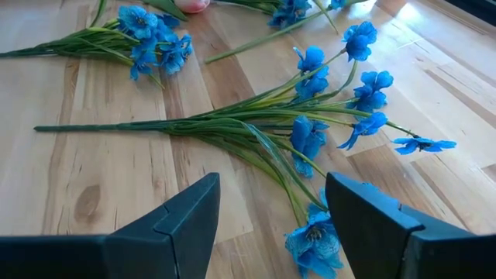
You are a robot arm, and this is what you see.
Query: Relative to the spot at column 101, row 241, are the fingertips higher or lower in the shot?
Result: Higher
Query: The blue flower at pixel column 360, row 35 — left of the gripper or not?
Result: Nope
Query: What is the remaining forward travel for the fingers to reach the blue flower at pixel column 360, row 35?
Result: Roughly 126 mm
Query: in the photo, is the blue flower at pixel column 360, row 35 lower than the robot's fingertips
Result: Nope
